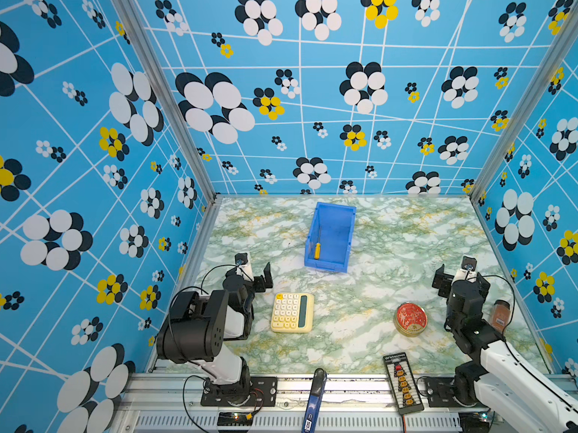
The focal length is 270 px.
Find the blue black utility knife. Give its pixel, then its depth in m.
(320, 375), 0.732 m
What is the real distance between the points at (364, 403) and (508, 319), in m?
0.501
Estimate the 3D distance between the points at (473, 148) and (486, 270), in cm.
46.7
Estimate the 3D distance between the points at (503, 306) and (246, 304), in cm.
79.1
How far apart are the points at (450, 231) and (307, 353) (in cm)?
71.6
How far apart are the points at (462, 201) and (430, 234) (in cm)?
26.0
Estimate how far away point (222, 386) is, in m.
0.637
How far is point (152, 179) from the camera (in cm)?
87.9
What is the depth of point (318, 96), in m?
0.927
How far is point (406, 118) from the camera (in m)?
0.993
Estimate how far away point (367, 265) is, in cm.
100.9
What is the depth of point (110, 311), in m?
0.719
